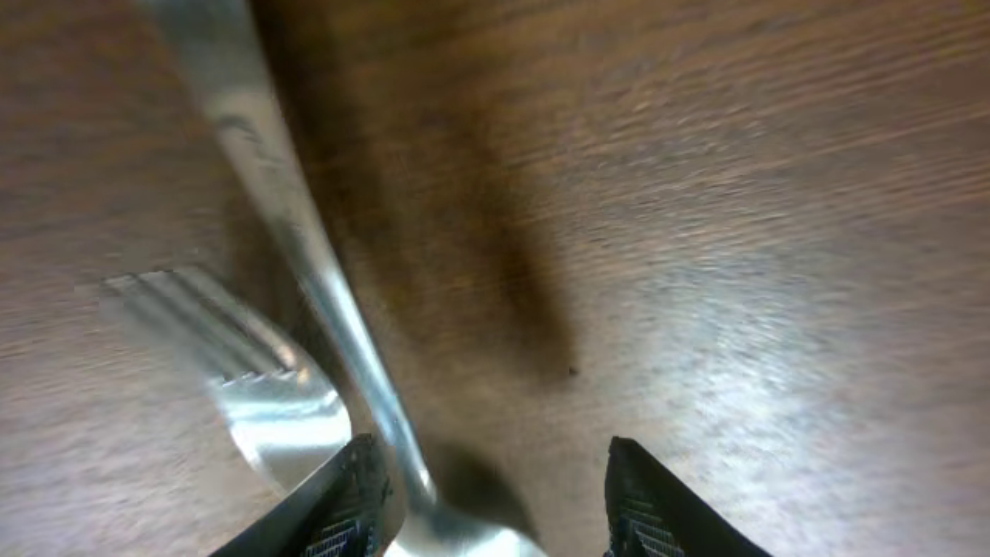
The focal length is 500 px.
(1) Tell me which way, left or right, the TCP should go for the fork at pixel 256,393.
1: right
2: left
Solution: 2
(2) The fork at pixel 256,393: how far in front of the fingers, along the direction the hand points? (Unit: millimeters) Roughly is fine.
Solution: 17 millimetres
